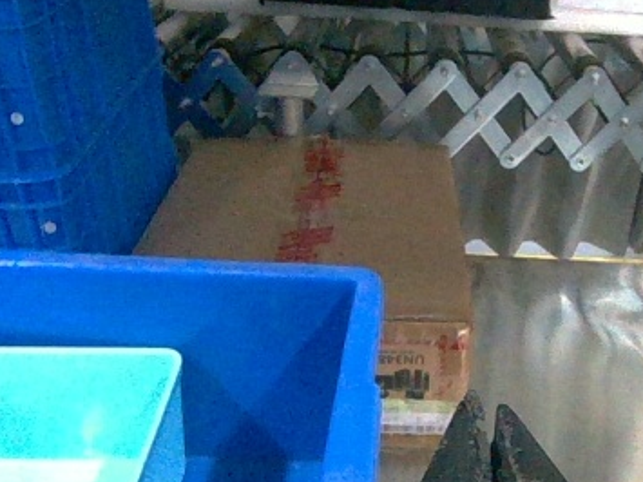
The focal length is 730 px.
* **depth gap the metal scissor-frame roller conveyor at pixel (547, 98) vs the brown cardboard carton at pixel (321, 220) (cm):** 15.9
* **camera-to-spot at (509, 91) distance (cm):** 106.1
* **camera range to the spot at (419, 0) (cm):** 115.1
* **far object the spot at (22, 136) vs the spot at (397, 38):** spot at (397, 38)
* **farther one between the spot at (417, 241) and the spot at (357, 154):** spot at (357, 154)
